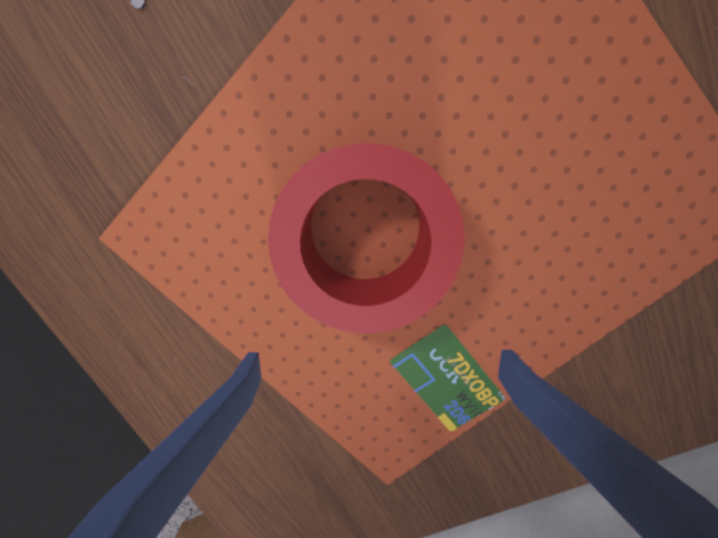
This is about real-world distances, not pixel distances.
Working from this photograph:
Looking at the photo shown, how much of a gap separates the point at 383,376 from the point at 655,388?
21.5 centimetres

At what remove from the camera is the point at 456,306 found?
0.886ft

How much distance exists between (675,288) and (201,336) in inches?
14.06

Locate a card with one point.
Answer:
(447,378)

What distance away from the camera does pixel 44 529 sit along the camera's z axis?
0.423 m

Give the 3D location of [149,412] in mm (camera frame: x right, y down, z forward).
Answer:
(-182, 124, 308)

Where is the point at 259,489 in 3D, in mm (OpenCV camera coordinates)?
(-93, 204, 334)

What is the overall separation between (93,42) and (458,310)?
30.3cm

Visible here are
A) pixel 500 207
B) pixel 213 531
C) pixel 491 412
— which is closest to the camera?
pixel 500 207

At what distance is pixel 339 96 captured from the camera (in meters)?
0.224

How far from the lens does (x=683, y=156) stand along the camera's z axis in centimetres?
23.5

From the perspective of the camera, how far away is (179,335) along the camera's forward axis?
0.929ft

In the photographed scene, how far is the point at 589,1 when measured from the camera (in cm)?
20.7

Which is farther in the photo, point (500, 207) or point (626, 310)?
point (626, 310)

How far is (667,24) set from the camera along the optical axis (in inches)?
8.37

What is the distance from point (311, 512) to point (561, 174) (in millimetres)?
358

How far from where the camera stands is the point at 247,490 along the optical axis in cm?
33.4

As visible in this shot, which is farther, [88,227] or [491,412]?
[491,412]
